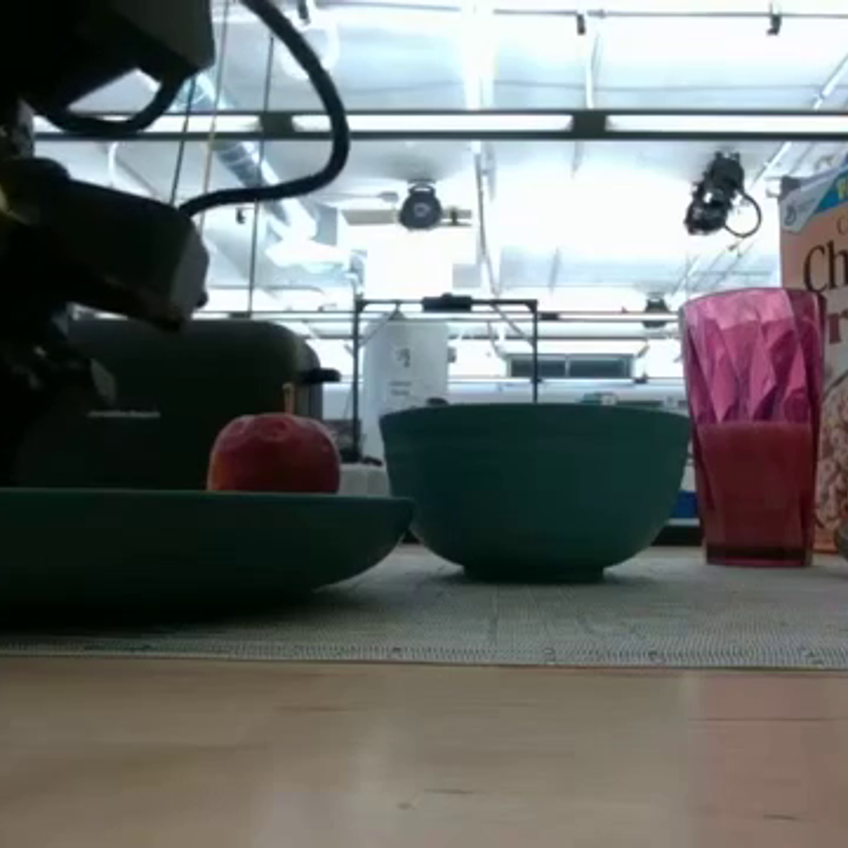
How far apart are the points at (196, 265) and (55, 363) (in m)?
0.09
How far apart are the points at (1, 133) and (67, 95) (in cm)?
2.5
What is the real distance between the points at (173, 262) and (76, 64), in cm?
6.8
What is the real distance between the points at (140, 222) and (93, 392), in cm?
9.9
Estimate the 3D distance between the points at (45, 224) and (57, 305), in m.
0.05
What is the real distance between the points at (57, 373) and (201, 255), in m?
0.10
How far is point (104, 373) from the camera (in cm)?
33.4
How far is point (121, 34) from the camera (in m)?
0.24
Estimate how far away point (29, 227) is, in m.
0.25
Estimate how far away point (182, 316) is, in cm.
28.3
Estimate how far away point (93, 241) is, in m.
0.25
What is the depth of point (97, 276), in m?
0.26
